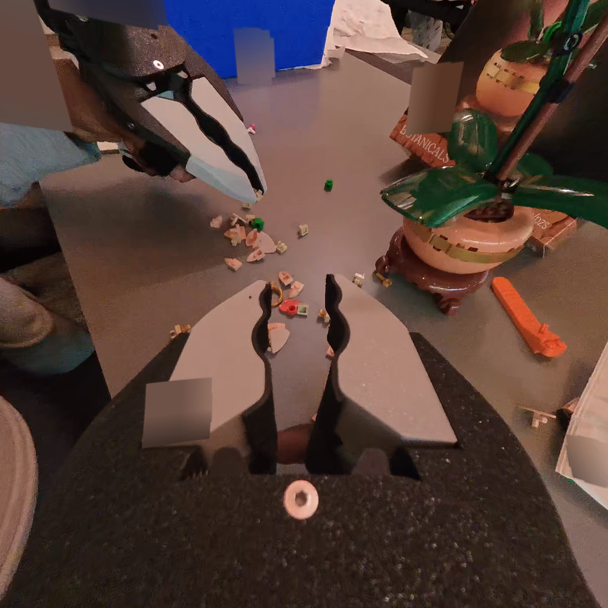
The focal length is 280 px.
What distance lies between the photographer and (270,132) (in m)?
0.364

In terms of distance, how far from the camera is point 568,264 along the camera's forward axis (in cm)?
26.5

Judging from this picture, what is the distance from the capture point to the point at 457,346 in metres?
0.206

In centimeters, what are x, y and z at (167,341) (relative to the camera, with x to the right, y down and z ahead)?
(-9.2, 2.6, 19.1)

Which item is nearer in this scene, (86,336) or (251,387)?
(251,387)

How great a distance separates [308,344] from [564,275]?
246 millimetres

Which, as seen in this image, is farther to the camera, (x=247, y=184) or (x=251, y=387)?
(x=247, y=184)

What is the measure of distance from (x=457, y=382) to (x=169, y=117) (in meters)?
0.227

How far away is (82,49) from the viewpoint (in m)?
0.166

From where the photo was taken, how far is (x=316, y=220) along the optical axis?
27.4cm

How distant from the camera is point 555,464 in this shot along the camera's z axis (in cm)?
16.6

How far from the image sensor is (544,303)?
0.235 meters

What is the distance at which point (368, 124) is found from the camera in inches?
15.68

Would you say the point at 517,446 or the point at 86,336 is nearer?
the point at 517,446

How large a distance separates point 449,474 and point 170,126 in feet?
0.769

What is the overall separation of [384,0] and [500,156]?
2440 millimetres

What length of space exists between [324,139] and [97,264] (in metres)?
0.298

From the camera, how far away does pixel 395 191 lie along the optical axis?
12.8 cm

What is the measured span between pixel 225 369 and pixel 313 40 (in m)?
0.603

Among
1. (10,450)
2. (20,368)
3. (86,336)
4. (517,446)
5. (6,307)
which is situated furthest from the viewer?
(86,336)

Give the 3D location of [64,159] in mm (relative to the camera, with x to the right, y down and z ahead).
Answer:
(-202, -121, 237)

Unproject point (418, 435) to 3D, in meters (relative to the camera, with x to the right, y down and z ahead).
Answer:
(0.026, 0.030, 0.064)

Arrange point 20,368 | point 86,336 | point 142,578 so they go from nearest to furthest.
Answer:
point 142,578 < point 20,368 < point 86,336
